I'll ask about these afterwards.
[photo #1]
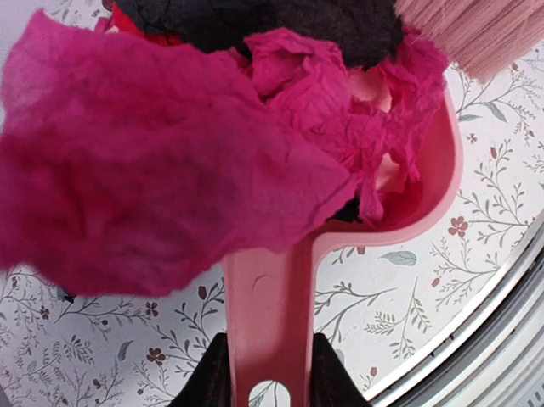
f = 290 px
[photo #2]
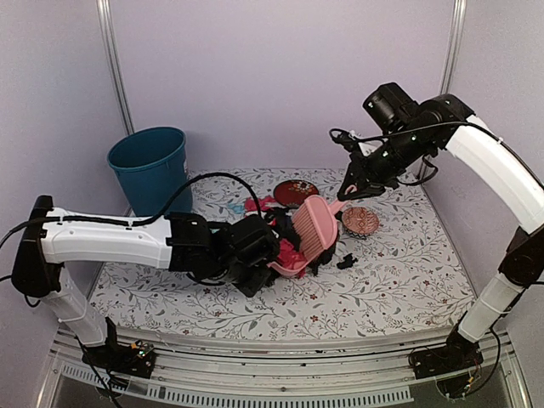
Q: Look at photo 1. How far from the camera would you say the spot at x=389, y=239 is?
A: 79 mm
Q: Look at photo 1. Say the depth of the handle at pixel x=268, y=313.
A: 79 mm
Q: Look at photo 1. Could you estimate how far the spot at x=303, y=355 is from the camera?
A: 75 mm
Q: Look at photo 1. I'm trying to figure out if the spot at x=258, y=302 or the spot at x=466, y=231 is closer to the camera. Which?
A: the spot at x=258, y=302
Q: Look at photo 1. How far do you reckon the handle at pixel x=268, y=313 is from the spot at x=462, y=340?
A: 233 mm
